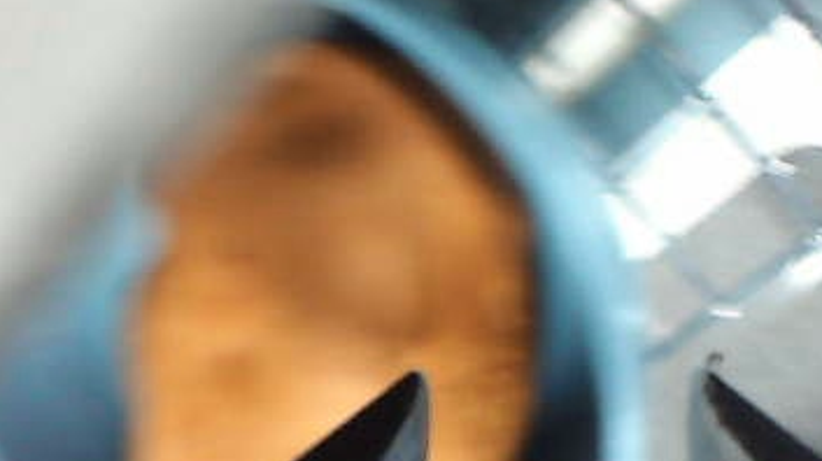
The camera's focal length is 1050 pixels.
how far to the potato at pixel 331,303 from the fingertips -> Distance is 36 millimetres.
